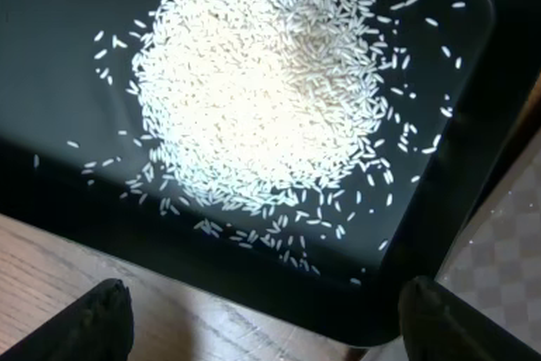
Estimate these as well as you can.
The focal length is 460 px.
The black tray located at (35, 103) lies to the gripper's left.
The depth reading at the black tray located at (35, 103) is 9.2 inches.
